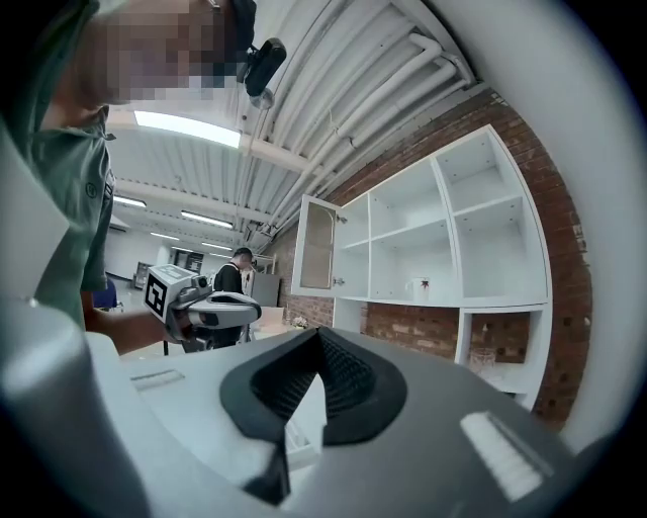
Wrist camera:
**Question:** Figure out whether the spot at pixel <378, 176> or the person at <234, 270> is nearer the camera.
**Answer:** It looks like the spot at pixel <378, 176> is nearer.

**Question:** Determine whether the spot at pixel <307, 307> or the spot at pixel <353, 201> is closer to the camera.
**Answer:** The spot at pixel <353, 201> is in front.

**Question:** how far away is the spot at pixel <441, 176> from the camera in this shot
(Unit: meters)
**Answer:** 0.51 m, roughly.

**Question:** Report the depth value at the spot at pixel <238, 195>. (Unit: meters)
**Answer:** Depth: 2.66 m.

**Question:** How far is the spot at pixel <278, 118> from where the picture was taken (meters)?
**Answer:** Roughly 1.29 m.

**Question:** How far is the person at <234, 270> from the spot at pixel <353, 201> (meters)?
**Answer:** It's about 1.39 m.

**Question:** So how far is the spot at pixel <238, 195> from the spot at pixel <278, 118> (meters)?
**Answer:** Roughly 1.79 m.

